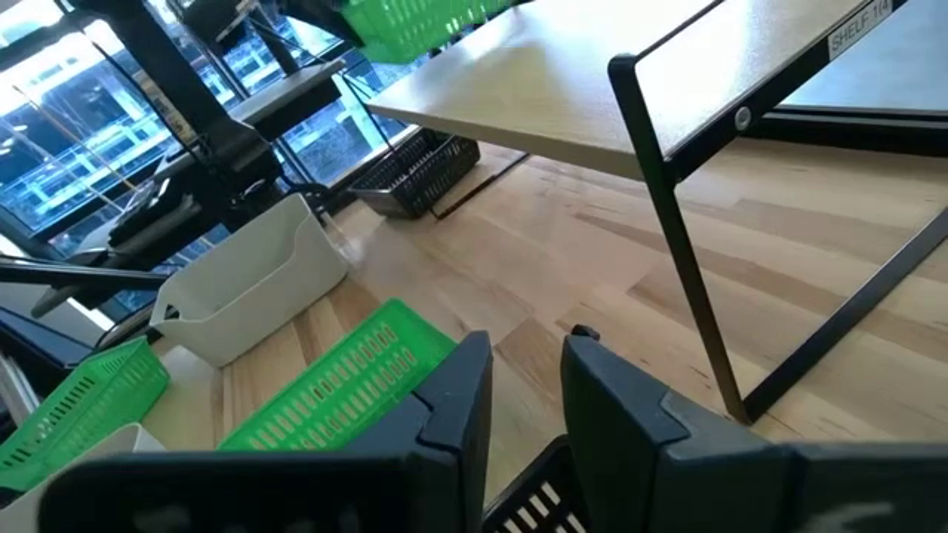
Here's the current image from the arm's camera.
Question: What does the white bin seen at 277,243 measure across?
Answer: about 18.5 cm

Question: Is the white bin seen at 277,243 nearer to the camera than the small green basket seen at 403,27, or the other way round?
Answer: the small green basket

